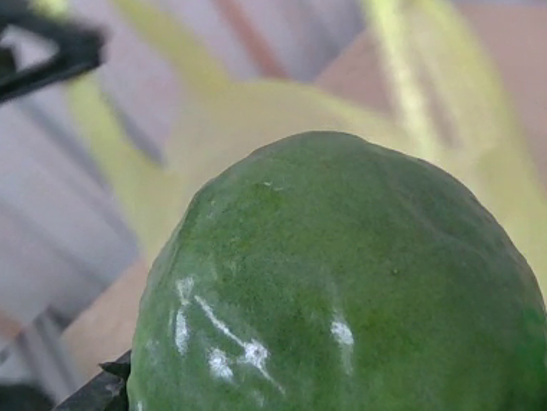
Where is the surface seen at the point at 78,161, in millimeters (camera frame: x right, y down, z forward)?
(-260, -60, 792)

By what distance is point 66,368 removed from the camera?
71.7 centimetres

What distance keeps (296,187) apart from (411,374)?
0.03 m

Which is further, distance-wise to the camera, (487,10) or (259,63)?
(259,63)

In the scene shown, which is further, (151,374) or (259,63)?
(259,63)

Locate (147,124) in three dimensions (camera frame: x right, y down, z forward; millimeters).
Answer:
(-178, -117, 827)

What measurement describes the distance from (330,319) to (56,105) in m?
0.75

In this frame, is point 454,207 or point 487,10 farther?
point 487,10

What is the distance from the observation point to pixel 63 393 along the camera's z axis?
2.255ft

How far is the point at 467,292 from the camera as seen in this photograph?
0.08 m

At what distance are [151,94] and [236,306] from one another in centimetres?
77.6

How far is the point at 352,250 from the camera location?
0.08 meters

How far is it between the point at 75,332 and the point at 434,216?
74.4 cm

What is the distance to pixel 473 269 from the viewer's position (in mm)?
79

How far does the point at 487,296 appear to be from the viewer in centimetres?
7.7

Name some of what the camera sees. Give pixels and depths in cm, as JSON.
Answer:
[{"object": "green fruit", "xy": [339, 318], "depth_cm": 7.2}]

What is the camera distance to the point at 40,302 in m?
0.83

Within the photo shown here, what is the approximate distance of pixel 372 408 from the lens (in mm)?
69
